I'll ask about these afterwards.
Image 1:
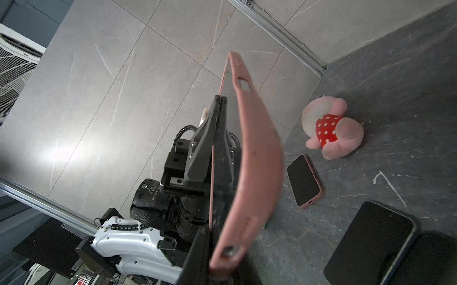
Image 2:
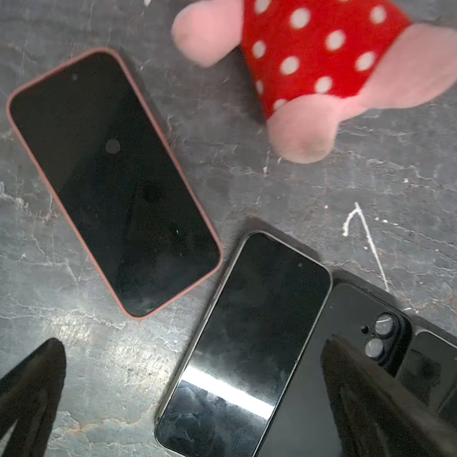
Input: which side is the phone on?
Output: Left.
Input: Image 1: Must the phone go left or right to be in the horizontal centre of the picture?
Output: Left.
